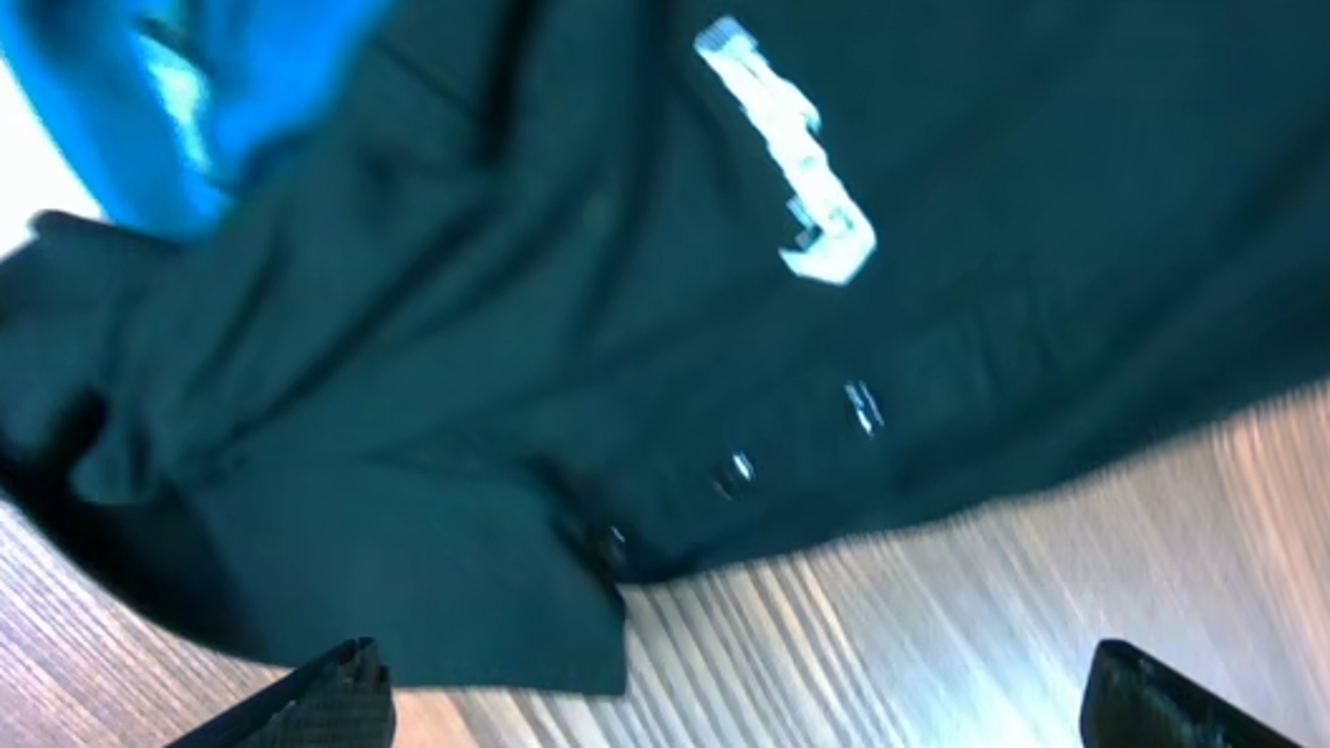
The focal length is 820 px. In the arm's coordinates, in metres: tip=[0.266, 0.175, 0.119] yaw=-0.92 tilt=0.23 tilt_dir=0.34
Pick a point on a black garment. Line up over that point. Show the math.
Black garment: pixel (487, 391)
Spot straight below the gripper: (708, 415)
Offset right in the picture ≈ -0.051 m
Offset up in the picture ≈ 0.011 m
Picture right, in the arm's axes = (cos(yaw), sin(yaw)) = (cos(-0.92), sin(-0.92)) = (0.606, -0.796)
Picture up, in the arm's axes = (-sin(yaw), cos(yaw)) = (0.796, 0.606)
Move = offset right × picture right + offset up × picture up = -0.051 × (0.606, -0.796) + 0.011 × (0.796, 0.606) = (-0.022, 0.047) m
Target = tip + move = (0.266, 0.175) + (-0.022, 0.047) = (0.244, 0.222) m
Distance to move = √((-0.022)² + 0.047²) = 0.052 m
Lined up before moving (within 0.02 m)? 0.052 ≥ 0.02, so no
